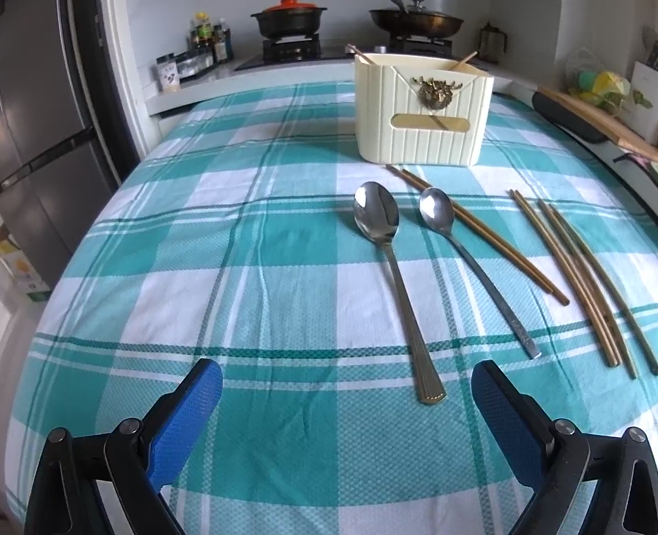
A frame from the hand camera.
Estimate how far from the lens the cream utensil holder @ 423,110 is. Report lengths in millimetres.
296
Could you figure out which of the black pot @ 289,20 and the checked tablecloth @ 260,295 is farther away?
black pot
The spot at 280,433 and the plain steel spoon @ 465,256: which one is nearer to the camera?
spot at 280,433
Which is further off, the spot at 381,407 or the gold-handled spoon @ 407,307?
gold-handled spoon @ 407,307
